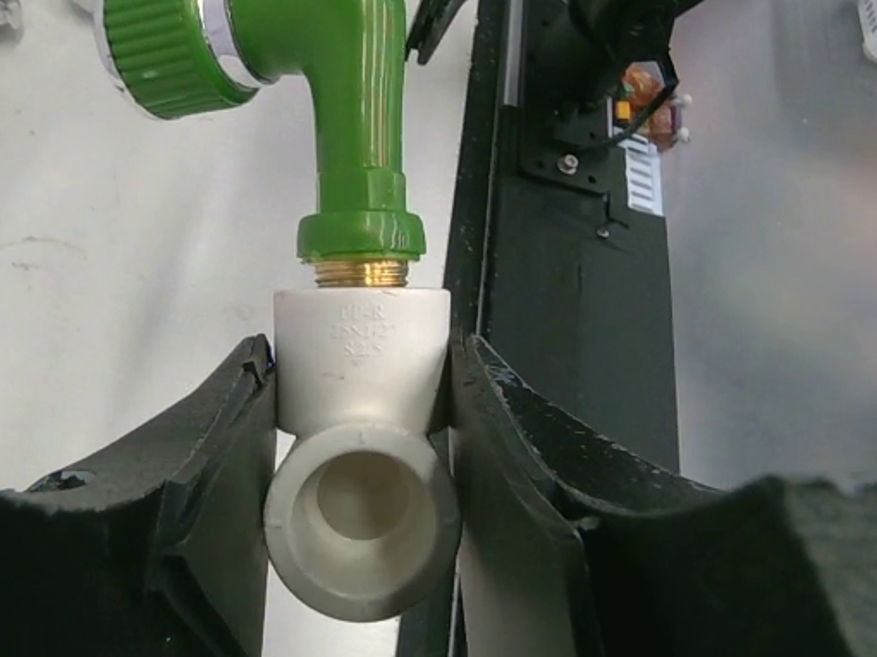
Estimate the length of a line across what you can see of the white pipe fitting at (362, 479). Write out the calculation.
Actual size: about 5.9 cm
Edge pixels: (362, 288), (362, 620)
Size in the image = 620 - 288 = 332 px
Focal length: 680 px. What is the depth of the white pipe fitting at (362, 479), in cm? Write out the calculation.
Depth = focal length * actual size / size in the image = 680 * 5.9 / 332 = 12.1 cm
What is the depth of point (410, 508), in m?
0.123
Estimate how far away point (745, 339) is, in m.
0.469
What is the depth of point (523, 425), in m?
0.093
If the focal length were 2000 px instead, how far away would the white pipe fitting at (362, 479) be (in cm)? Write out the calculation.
Depth = focal length * actual size / size in the image = 2000 * 5.9 / 332 = 35.5 cm
